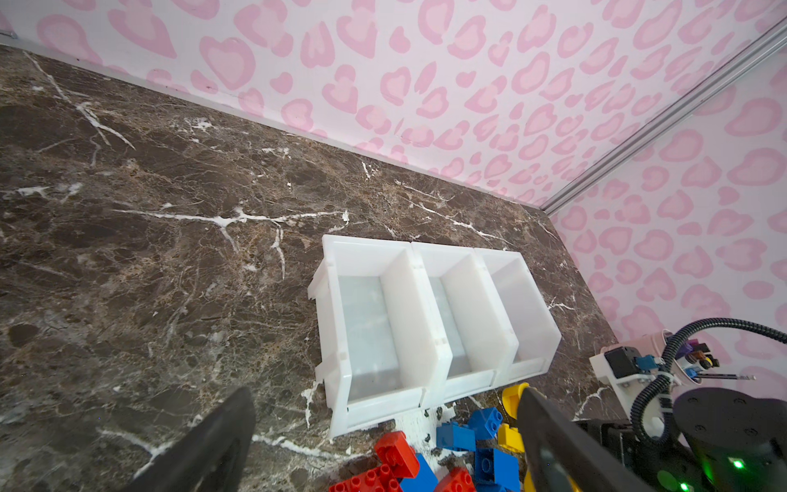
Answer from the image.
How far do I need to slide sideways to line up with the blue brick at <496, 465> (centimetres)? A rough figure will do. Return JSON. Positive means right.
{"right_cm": 13}
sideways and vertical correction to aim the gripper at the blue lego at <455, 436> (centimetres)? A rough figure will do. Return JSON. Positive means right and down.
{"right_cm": 8, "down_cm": 23}
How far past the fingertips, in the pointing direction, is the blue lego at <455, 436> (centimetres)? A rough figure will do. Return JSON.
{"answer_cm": 12}
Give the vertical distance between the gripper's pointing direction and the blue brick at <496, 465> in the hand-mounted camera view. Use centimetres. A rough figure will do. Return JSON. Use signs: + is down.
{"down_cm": 26}
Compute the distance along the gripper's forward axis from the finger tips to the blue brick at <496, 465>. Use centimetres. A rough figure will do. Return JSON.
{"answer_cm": 11}
